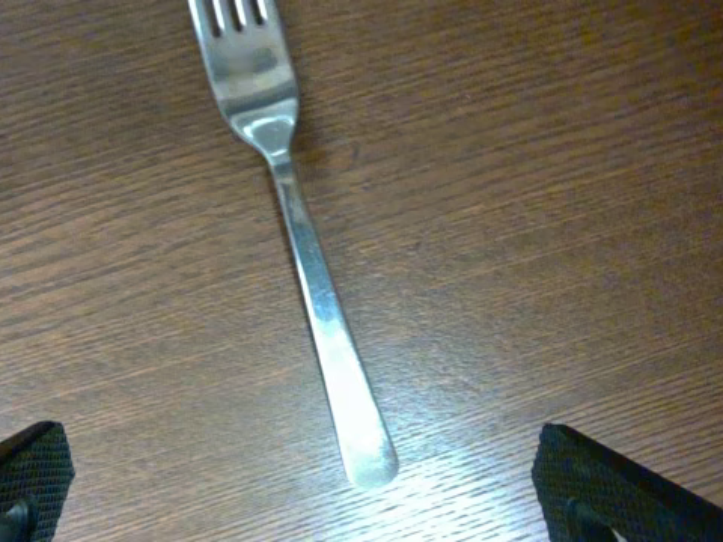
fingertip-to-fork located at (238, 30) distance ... 11.8 cm
